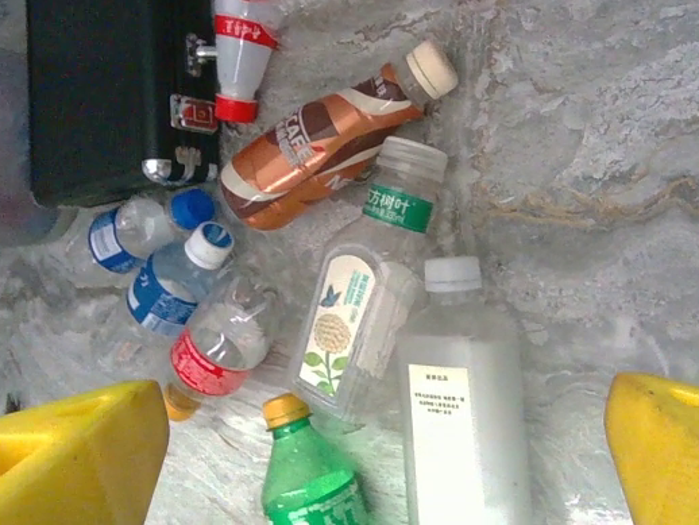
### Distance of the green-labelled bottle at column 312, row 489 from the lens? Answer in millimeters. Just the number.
320

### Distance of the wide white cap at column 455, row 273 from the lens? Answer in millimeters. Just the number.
279

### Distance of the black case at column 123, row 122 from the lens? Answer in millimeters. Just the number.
412

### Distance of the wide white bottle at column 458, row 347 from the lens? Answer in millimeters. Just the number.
258

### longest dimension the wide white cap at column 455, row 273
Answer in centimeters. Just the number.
3.0

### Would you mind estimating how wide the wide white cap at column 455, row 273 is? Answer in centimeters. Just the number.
1.8

